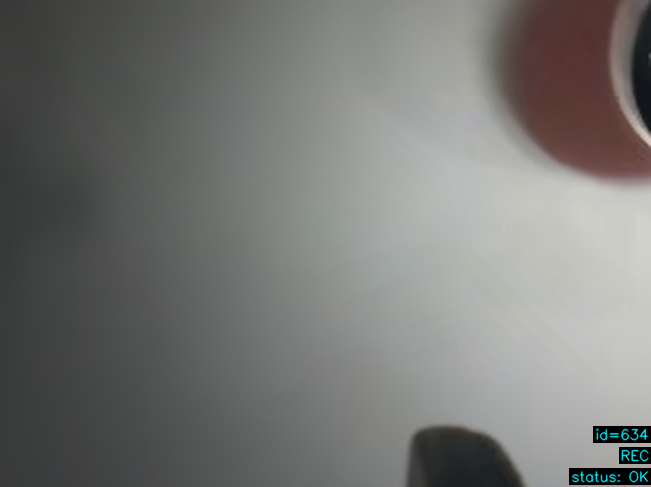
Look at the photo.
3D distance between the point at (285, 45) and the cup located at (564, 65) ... 4.3 inches
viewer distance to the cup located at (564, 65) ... 21.3 inches
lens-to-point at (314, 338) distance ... 22.3 inches
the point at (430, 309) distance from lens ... 22.9 inches
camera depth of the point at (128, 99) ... 21.1 inches
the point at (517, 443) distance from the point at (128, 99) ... 8.7 inches
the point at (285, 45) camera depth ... 21.8 inches
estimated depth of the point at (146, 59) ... 21.1 inches
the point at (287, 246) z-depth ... 22.1 inches
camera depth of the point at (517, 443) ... 23.5 inches
